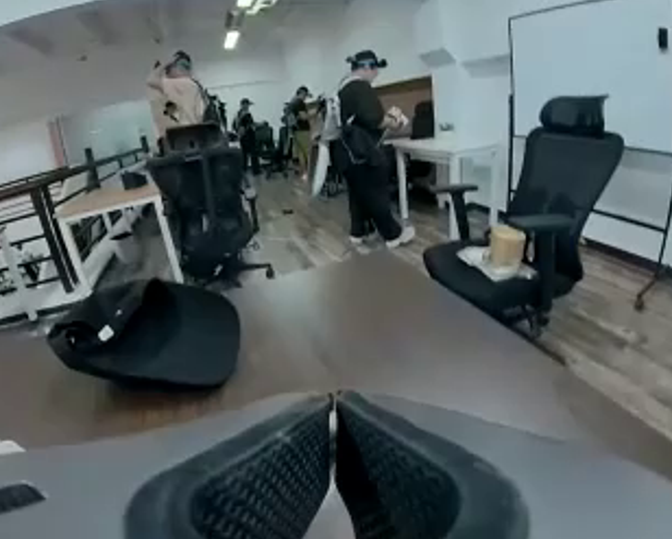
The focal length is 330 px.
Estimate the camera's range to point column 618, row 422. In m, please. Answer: approximately 0.291 meters
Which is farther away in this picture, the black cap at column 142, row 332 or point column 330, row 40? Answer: point column 330, row 40
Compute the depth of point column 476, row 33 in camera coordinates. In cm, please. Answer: approximately 219.9 centimeters
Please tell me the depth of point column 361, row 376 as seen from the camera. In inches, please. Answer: approximately 17.0 inches
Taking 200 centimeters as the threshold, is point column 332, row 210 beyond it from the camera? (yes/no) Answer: yes
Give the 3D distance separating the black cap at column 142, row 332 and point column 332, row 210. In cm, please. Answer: approximately 325.8 centimeters
